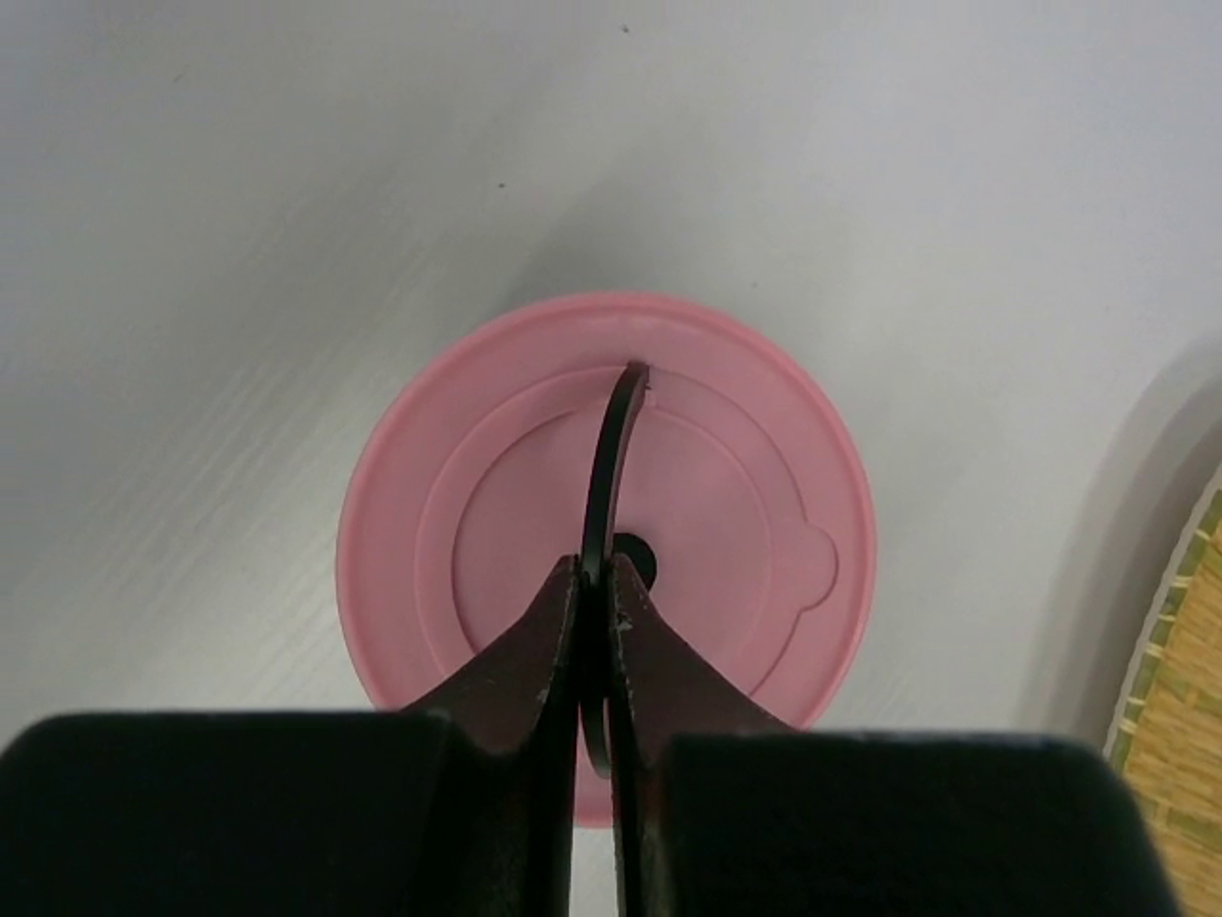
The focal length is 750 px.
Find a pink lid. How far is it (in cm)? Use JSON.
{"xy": [745, 491], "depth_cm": 17.4}
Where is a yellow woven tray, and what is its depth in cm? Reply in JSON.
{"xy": [1165, 744], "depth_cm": 26.2}
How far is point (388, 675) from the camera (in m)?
0.16
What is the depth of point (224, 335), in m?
0.22
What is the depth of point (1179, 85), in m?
0.25
